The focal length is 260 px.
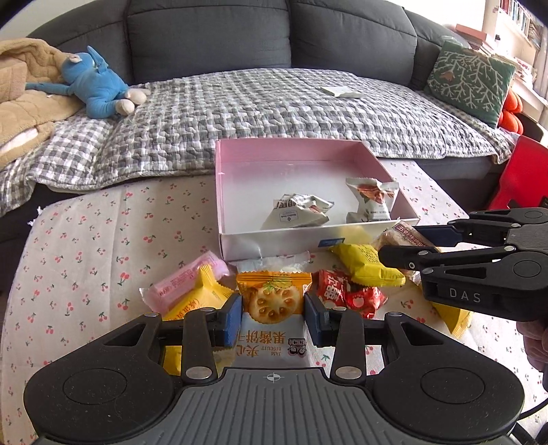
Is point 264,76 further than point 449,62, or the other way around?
point 449,62

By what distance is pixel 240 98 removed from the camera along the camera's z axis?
1.649ft

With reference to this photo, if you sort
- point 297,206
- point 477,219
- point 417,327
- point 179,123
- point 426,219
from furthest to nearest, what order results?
point 179,123 > point 426,219 > point 297,206 > point 477,219 > point 417,327

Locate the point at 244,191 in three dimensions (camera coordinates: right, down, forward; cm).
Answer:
(-4.4, -6.4, 36.2)

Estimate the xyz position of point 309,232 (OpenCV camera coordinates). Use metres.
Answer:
(0.037, -0.005, 0.271)

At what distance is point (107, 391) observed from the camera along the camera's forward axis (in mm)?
45

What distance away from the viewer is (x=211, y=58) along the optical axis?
26.10 inches

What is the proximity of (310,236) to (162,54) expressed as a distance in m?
0.779

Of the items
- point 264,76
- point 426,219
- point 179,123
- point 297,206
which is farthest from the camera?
point 264,76

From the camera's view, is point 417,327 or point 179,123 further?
point 179,123

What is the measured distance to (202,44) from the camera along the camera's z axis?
0.627 m

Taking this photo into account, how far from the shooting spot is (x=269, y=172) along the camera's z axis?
39.8cm

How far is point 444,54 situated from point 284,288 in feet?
4.329

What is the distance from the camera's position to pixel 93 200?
350mm

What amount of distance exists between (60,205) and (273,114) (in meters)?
0.430

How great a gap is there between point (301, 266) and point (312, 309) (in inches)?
6.58

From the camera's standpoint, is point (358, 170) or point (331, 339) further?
point (358, 170)

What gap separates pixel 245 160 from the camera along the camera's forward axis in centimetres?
40.9

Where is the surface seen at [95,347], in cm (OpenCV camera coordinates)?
(-5.8, 3.6, 6.1)

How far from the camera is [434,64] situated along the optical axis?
2.701 ft

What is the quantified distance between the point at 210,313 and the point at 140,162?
0.362 meters

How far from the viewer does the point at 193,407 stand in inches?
1.86

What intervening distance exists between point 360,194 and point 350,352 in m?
0.267
